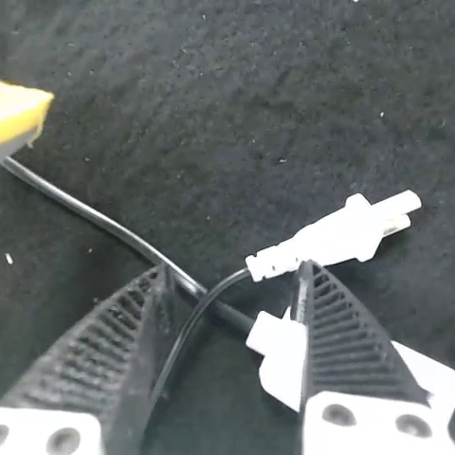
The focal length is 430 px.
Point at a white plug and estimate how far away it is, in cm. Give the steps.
Pixel: (350, 232)
Edge pixels: (278, 275), (417, 194)
Apparent span = sqrt((417 - 278)^2 + (275 - 194)^2) = 161 px
Actual span ≈ 5.0 cm
Depth = focal length * actual span / apparent span = 430 * 5.0 / 161 = 13.4 cm
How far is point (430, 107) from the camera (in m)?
0.146
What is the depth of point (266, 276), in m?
0.136
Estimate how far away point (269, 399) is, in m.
0.136
